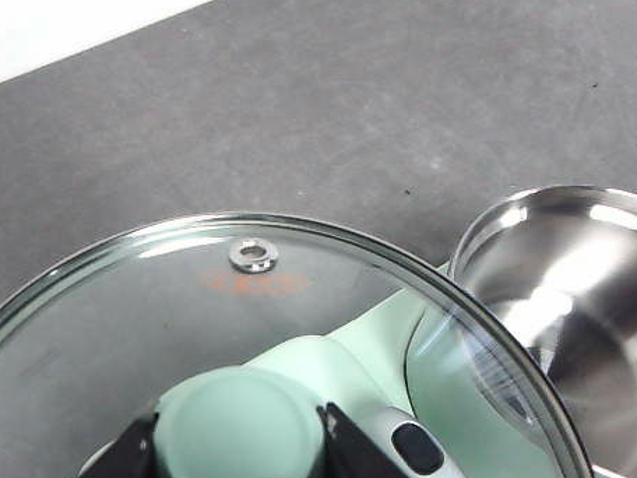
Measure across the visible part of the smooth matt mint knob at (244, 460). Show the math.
True size ≈ 2.6 cm
Edge pixels: (158, 460), (320, 460)
Size in the image = 320 − 158 = 162 px
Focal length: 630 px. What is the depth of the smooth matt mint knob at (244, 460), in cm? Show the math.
Depth = focal length × true size / size in the image = 630 × 2.6 / 162 = 10.1 cm
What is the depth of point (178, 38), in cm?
60.6
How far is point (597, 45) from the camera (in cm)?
60.6
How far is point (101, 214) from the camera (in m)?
0.496
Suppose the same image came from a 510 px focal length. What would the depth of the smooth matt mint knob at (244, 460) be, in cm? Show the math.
Depth = focal length × true size / size in the image = 510 × 2.6 / 162 = 8.2 cm
